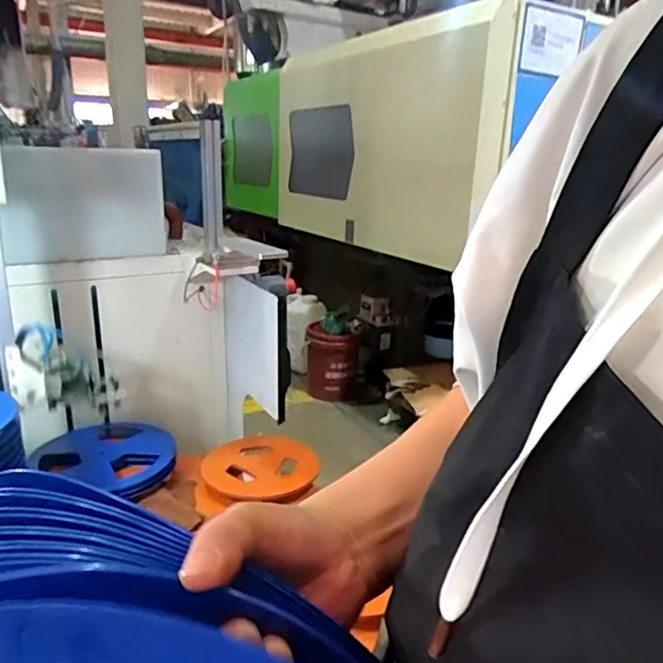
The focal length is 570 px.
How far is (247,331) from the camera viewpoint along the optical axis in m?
1.448

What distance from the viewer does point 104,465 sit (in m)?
1.254

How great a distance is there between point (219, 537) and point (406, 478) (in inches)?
5.32

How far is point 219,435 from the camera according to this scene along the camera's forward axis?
5.219 ft

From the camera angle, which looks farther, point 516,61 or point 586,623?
point 516,61

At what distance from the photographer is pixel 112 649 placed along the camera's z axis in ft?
0.650

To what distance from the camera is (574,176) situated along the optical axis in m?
0.232

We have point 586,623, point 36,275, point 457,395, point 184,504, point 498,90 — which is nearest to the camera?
point 586,623

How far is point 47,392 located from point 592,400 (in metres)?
1.193

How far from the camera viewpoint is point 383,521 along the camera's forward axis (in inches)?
12.19

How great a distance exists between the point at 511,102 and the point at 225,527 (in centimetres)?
213.5

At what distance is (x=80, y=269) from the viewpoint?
1.373 meters

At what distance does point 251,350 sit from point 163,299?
0.922 ft

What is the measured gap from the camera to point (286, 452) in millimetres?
1389

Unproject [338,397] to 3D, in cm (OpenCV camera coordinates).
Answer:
(3.5, 34.5, 297.3)

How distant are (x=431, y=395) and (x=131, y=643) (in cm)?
251.5

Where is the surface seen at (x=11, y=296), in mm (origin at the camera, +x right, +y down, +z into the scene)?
(-738, -81, 1310)

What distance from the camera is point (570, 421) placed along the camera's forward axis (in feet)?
0.574

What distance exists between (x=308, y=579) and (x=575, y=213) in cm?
20.7

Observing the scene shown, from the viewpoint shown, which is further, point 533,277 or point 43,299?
point 43,299

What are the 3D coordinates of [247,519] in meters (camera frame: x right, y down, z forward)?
(-0.037, 0.083, 0.251)

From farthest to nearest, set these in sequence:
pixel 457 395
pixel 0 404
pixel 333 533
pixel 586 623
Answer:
pixel 0 404, pixel 457 395, pixel 333 533, pixel 586 623

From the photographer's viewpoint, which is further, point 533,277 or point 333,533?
point 333,533
